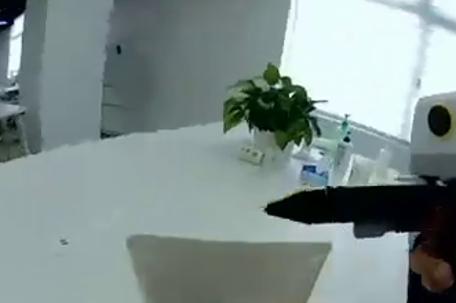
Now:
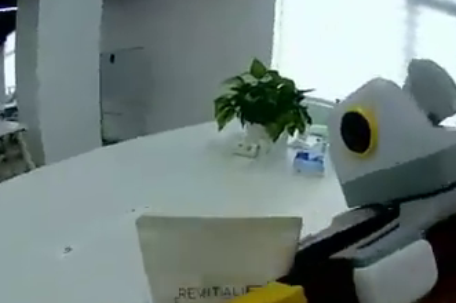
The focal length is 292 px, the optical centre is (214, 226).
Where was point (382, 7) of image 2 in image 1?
[396, 24]
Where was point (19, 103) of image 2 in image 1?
[21, 87]
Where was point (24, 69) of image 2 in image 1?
[29, 53]
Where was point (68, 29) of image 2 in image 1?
[78, 16]
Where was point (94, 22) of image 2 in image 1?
[105, 12]
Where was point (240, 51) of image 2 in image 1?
[251, 55]
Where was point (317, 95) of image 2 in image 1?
[325, 108]
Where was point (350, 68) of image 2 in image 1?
[358, 82]
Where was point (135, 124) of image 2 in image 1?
[136, 119]
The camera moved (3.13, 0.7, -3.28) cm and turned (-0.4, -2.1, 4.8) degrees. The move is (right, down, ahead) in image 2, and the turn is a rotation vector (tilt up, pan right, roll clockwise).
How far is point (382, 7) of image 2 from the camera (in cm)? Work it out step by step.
Match in image 1: (396, 24)
Lens distortion: too large to triangulate
Estimated depth: about 155.2 cm
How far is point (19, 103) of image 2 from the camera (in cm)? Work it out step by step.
Match in image 1: (21, 87)
Lens distortion: too large to triangulate
Estimated depth: about 225.6 cm
